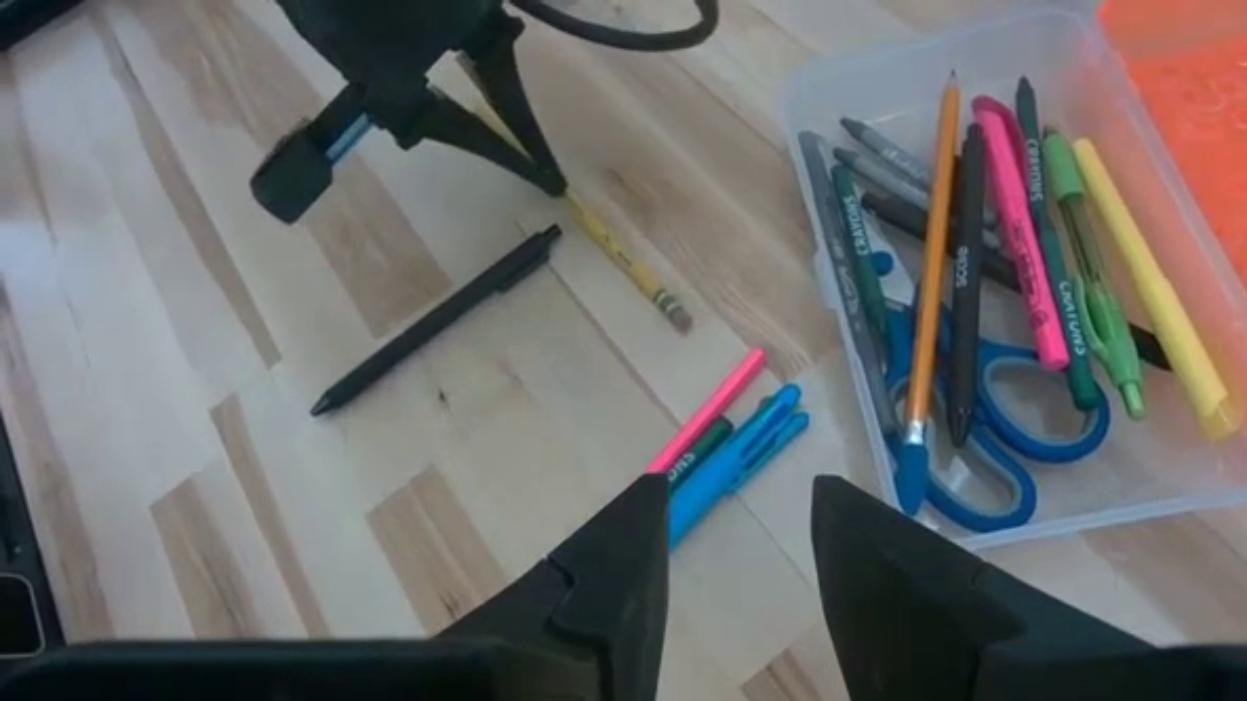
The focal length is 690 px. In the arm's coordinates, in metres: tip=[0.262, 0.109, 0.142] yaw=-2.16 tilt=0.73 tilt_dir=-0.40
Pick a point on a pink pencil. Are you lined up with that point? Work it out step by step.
Pink pencil: pixel (995, 116)
Spot straight below the gripper: (777, 578)
Gap right in the picture ≈ 0.105 m
Gap up in the picture ≈ 0.192 m
Picture right, in the arm's axes = (cos(yaw), sin(yaw)) = (cos(-2.16), sin(-2.16)) = (-0.556, -0.831)
Picture up, in the arm's axes = (-sin(yaw), cos(yaw)) = (0.831, -0.556)
Move = gap right × picture right + gap up × picture up = 0.105 × (-0.556, -0.831) + 0.192 × (0.831, -0.556) = (0.101, -0.194) m
Target = tip + move = (0.262, 0.109) + (0.101, -0.194) = (0.363, -0.085) m
Distance to move = √(0.101² + (-0.194)²) = 0.219 m
Lined up (within 0.02 m)? 0.219 ≥ 0.02, so no
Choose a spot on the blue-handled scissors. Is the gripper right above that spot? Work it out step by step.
Blue-handled scissors: pixel (999, 438)
Spot straight below the gripper: (777, 578)
Gap right in the picture ≈ 0.085 m
Gap up in the picture ≈ 0.048 m
Picture right, in the arm's axes = (cos(yaw), sin(yaw)) = (cos(-2.16), sin(-2.16)) = (-0.556, -0.831)
Picture up, in the arm's axes = (-sin(yaw), cos(yaw)) = (0.831, -0.556)
Move = gap right × picture right + gap up × picture up = 0.085 × (-0.556, -0.831) + 0.048 × (0.831, -0.556) = (-0.007, -0.097) m
Target = tip + move = (0.262, 0.109) + (-0.007, -0.097) = (0.255, 0.012) m
Distance to move = √((-0.007)² + (-0.097)²) = 0.097 m
Lined up (within 0.02 m)? 0.097 ≥ 0.02, so no
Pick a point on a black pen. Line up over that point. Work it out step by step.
Black pen: pixel (521, 262)
Spot straight below the gripper: (777, 578)
Gap right in the picture ≈ -0.115 m
Gap up in the picture ≈ 0.148 m
Picture right, in the arm's axes = (cos(yaw), sin(yaw)) = (cos(-2.16), sin(-2.16)) = (-0.556, -0.831)
Picture up, in the arm's axes = (-sin(yaw), cos(yaw)) = (0.831, -0.556)
Move = gap right × picture right + gap up × picture up = -0.115 × (-0.556, -0.831) + 0.148 × (0.831, -0.556) = (0.187, 0.013) m
Target = tip + move = (0.262, 0.109) + (0.187, 0.013) = (0.449, 0.122) m
Distance to move = √(0.187² + 0.013²) = 0.187 m
Lined up already (within 0.02 m)? 0.187 ≥ 0.02, so no
